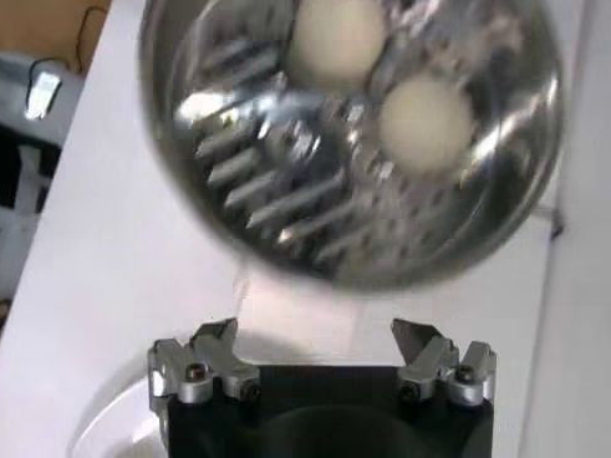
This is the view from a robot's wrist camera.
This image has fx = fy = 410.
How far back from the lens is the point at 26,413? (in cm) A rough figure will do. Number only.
42
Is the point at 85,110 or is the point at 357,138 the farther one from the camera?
point at 85,110
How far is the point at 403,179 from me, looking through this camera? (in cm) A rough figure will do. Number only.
35
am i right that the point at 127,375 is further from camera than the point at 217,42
yes
